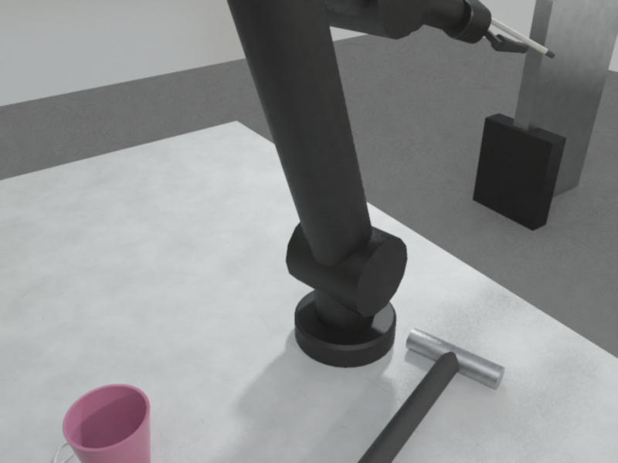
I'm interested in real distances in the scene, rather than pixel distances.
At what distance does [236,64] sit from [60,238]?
430.4 cm

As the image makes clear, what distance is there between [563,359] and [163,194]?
694mm

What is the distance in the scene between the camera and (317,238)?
0.597 metres

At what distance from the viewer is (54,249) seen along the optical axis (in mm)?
895

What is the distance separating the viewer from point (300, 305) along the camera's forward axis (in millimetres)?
719

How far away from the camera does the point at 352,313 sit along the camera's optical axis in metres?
0.662

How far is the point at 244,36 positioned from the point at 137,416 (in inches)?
14.44

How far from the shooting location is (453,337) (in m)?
0.718

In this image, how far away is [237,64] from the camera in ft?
16.315

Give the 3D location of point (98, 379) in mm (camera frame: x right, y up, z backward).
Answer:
(-240, -169, -668)

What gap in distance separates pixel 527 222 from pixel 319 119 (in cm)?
240.6

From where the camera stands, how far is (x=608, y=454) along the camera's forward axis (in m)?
0.574

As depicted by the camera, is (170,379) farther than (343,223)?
Yes

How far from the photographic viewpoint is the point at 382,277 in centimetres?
63.7

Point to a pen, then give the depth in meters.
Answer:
(522, 38), 0.767 meters

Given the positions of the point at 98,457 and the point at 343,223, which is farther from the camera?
the point at 343,223

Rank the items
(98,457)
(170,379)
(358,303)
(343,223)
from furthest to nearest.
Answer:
1. (170,379)
2. (358,303)
3. (343,223)
4. (98,457)

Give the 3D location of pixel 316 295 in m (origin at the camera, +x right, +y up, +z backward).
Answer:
(0.009, -0.075, -0.685)

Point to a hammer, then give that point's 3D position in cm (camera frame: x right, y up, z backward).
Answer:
(429, 390), at (12.7, -16.7, -61.4)
